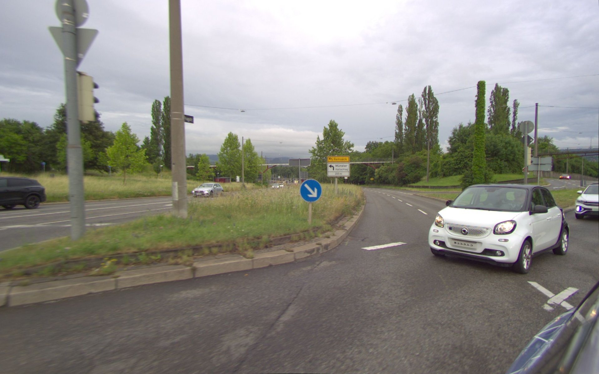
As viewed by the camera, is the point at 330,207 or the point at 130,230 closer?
the point at 130,230

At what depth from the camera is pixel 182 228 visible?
664cm

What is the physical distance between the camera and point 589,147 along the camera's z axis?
78.3 metres

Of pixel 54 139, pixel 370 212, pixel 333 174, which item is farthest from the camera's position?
pixel 54 139

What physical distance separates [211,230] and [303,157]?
68.6 ft

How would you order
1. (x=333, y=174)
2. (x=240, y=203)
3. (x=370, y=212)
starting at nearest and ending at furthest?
1. (x=240, y=203)
2. (x=370, y=212)
3. (x=333, y=174)

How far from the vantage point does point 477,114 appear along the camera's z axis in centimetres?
3357

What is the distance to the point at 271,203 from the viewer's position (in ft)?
34.4

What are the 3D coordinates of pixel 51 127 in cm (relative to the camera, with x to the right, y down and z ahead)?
(-4741, -1056, 6006)

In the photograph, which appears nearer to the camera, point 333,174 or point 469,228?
point 469,228

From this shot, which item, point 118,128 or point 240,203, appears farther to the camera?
point 118,128

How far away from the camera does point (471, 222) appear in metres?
5.66

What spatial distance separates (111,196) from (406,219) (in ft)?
77.4

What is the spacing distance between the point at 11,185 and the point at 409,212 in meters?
20.3

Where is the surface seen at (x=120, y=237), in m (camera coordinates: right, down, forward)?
(-3.03, 0.90, 5.37)

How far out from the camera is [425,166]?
70.3 metres

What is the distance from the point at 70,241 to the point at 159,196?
2844cm

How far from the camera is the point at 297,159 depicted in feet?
88.4

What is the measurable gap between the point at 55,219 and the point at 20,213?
165 inches

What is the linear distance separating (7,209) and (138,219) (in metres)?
13.0

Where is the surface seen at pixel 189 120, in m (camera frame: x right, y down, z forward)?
(-3.03, -1.75, 8.89)

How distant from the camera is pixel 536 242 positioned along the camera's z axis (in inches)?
217

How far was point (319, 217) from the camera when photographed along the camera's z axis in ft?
30.6
